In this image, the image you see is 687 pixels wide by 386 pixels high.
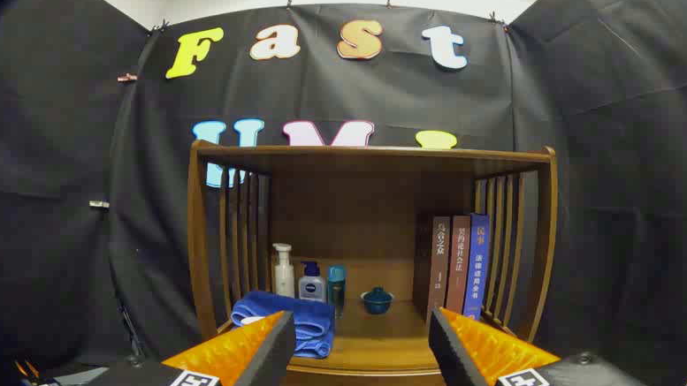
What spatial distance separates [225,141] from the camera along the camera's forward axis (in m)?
1.088

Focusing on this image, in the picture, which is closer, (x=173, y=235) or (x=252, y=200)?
(x=252, y=200)

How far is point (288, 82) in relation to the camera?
1.087m

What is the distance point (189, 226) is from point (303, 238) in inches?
14.65

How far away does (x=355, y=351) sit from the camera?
1.427 ft

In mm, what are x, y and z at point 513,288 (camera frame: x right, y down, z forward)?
(304, 199, 432)

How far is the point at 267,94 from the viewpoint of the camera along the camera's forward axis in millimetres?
1090

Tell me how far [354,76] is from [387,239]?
0.766 metres

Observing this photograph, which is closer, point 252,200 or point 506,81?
point 252,200

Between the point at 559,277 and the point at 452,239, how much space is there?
67.6cm

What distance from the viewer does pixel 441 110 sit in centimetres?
104.1

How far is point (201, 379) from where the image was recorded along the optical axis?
0.063m

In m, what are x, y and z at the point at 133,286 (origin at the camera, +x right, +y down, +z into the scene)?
(-1.009, 0.499, 1.038)

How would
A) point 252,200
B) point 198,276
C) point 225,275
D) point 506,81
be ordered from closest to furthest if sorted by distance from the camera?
point 198,276 < point 225,275 < point 252,200 < point 506,81

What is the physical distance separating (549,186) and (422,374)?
1.253ft

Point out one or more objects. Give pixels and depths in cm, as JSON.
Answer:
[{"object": "countertop", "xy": [382, 348], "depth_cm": 44.1}]

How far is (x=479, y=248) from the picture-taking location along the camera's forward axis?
1.705ft

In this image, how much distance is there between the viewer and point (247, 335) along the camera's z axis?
11.2cm
